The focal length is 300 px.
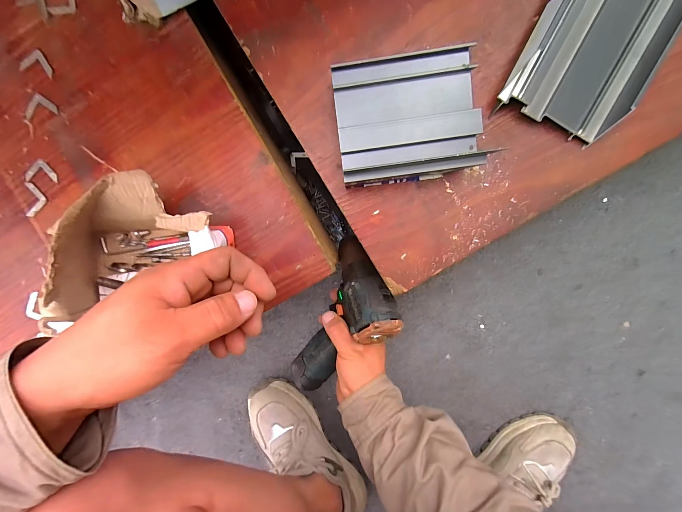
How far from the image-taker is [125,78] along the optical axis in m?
0.317

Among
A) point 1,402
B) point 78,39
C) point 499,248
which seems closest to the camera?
point 1,402

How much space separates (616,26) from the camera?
27.2 cm

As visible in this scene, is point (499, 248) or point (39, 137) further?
point (499, 248)

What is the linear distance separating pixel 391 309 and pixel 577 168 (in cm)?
23.4

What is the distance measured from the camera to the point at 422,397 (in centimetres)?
49.1

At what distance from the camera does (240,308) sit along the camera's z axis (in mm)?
205

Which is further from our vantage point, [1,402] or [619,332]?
[619,332]

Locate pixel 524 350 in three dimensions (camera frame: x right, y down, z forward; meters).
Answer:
(0.295, 0.152, 0.488)

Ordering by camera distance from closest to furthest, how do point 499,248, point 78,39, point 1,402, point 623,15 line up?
point 1,402 < point 623,15 < point 78,39 < point 499,248

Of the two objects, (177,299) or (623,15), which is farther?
(623,15)

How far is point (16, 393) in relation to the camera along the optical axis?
153mm

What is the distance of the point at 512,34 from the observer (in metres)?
0.287

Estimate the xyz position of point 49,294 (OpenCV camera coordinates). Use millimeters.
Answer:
(-260, 34, 269)

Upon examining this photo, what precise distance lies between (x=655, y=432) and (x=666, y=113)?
1.655 ft

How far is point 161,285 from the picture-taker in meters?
0.182

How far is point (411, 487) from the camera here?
0.946 feet

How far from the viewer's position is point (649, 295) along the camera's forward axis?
461 mm

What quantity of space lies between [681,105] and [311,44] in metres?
0.358

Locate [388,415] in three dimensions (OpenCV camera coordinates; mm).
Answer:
(52, 174, 331)

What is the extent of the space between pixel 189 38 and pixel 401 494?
1.642 ft

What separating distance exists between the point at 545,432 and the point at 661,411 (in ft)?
0.690

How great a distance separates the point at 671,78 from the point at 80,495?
22.31 inches
